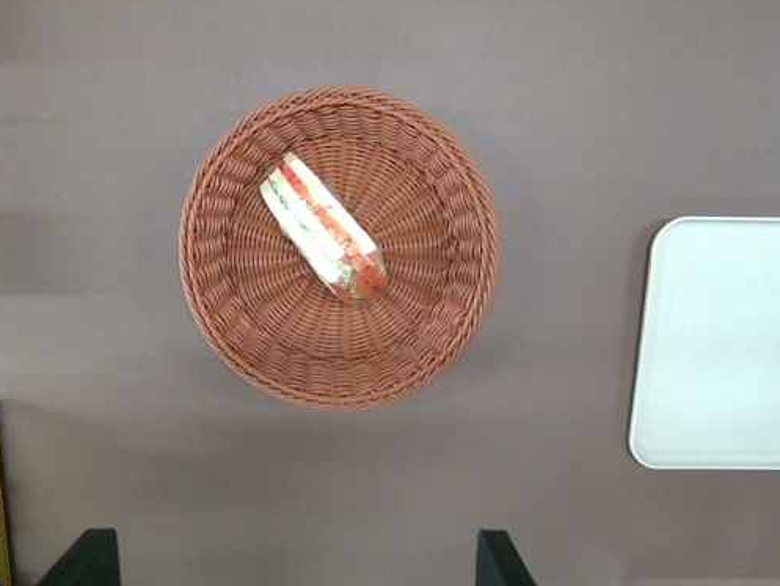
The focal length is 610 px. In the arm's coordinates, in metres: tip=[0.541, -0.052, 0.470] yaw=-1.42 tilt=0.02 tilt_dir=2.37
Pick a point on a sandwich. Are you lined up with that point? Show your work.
Sandwich: at (324, 227)
Where the gripper would land: (339, 316)
Error right in the image ≈ -0.010 m
Error up in the image ≈ 0.087 m
Image right, in the arm's axes = (cos(yaw), sin(yaw)) = (cos(-1.42), sin(-1.42)) = (0.150, -0.989)
Image up, in the arm's axes = (-sin(yaw), cos(yaw)) = (0.989, 0.150)
Move = error right · image right + error up · image up = -0.010 · (0.150, -0.989) + 0.087 · (0.989, 0.150) = (0.085, 0.023) m
Goal = tip + move = (0.541, -0.052) + (0.085, 0.023) = (0.626, -0.029) m
Length of the move = √(0.085² + 0.023²) = 0.088 m
Lined up (within 0.02 m)? 0.088 ≥ 0.02, so no
